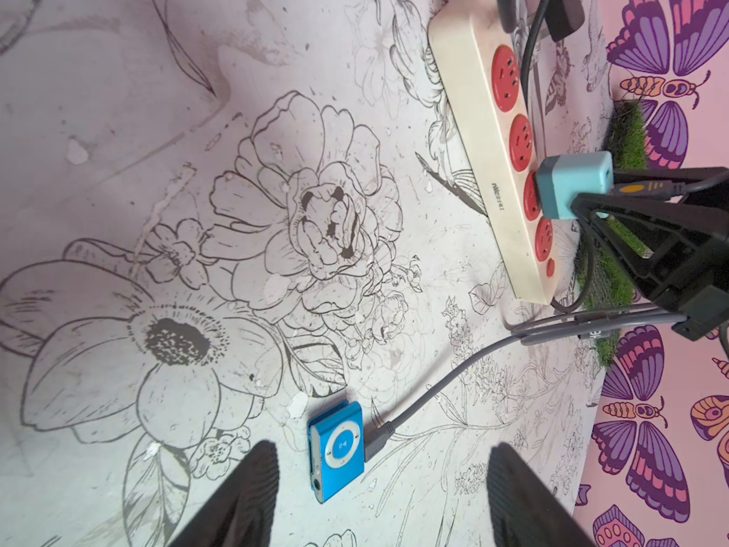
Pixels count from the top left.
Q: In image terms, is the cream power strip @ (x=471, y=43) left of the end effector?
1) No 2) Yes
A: 1) No
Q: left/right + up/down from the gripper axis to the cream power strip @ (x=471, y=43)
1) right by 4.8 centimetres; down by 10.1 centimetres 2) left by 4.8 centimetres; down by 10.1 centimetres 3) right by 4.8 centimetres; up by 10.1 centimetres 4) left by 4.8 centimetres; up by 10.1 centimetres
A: 3) right by 4.8 centimetres; up by 10.1 centimetres
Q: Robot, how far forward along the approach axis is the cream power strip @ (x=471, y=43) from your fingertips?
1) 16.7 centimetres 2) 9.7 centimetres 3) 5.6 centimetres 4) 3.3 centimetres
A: 1) 16.7 centimetres
